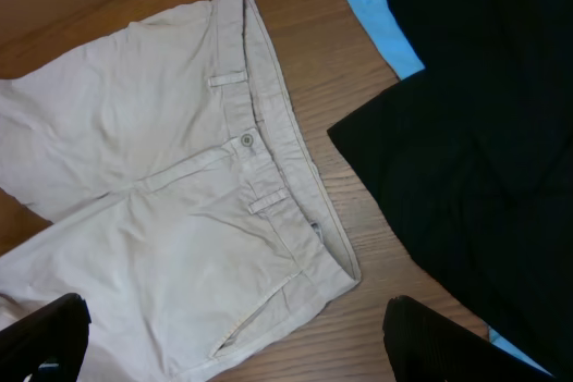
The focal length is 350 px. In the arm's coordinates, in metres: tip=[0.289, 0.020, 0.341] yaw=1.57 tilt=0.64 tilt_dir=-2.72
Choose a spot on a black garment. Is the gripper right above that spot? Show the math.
Black garment: pixel (462, 147)
Where the gripper would land: (320, 254)
Gap right in the picture ~ 0.152 m
Gap up in the picture ~ 0.115 m
Picture right, in the arm's axes = (cos(yaw), sin(yaw)) = (cos(1.57), sin(1.57)) = (0.001, 1.000)
Picture up, in the arm's axes = (-sin(yaw), cos(yaw)) = (-1.000, 0.001)
Move = gap right * picture right + gap up * picture up = 0.152 * (0.001, 1.000) + 0.115 * (-1.000, 0.001) = (-0.115, 0.152) m
New position = tip + move = (0.289, 0.020) + (-0.115, 0.152) = (0.174, 0.172) m
Length of the move = sqrt((-0.115)**2 + 0.152**2) = 0.191 m
Lined up (within 0.02 m)? 0.191 >= 0.02, so no
